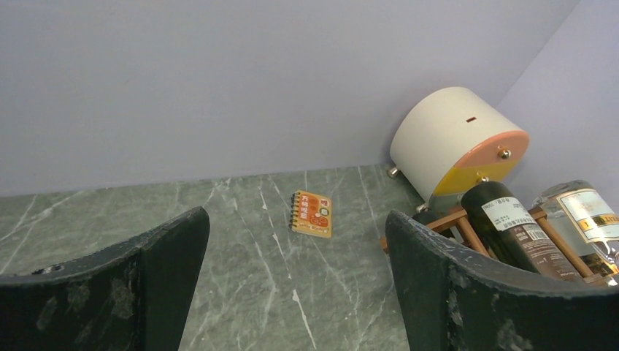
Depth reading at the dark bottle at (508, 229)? Its depth is about 412 millimetres.
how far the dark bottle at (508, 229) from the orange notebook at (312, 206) Approximately 357 millimetres.
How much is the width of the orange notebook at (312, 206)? 85 millimetres, roughly.
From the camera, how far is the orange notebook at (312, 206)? About 662 millimetres from the camera.
